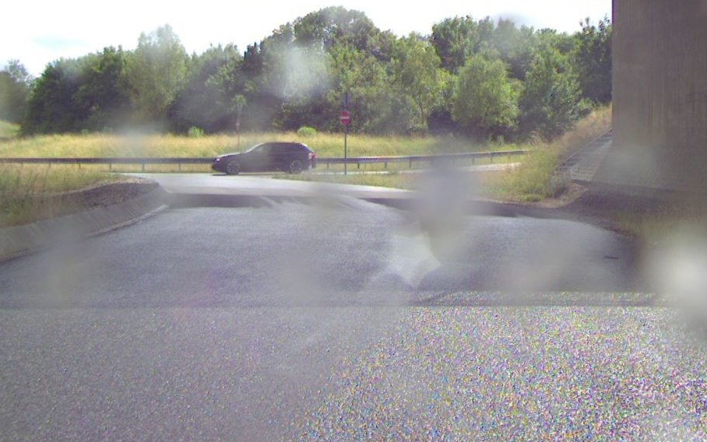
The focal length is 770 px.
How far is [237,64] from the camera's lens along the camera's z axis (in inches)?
3048

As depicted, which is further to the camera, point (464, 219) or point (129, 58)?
point (129, 58)

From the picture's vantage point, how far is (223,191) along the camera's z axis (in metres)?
17.3

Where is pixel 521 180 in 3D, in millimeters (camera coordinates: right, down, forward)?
(5396, -1279, 24879)

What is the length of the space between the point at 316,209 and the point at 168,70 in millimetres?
66635

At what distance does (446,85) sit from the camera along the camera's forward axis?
6509 cm

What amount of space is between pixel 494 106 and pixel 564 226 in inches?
2047

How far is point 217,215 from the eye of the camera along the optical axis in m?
12.8

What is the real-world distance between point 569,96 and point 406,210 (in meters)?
59.0

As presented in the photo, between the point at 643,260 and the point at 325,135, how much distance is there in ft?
143

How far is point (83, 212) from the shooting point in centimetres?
1104

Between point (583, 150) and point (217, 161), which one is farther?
point (217, 161)

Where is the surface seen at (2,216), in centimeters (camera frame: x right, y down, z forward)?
(-448, -6, 972)

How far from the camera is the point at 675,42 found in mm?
21149

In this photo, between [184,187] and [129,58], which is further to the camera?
[129,58]

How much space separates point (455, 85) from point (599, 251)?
51.2 meters

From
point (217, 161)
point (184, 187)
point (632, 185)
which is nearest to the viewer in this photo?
point (184, 187)

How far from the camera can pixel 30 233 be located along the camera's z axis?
9511 mm

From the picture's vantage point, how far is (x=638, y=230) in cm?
1210

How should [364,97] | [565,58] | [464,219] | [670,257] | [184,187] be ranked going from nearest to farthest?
[670,257], [464,219], [184,187], [364,97], [565,58]

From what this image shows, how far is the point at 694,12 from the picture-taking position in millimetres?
20308

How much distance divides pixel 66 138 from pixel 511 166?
41.2 meters

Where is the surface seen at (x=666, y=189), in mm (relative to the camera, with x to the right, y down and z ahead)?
(7627, -778, 19012)
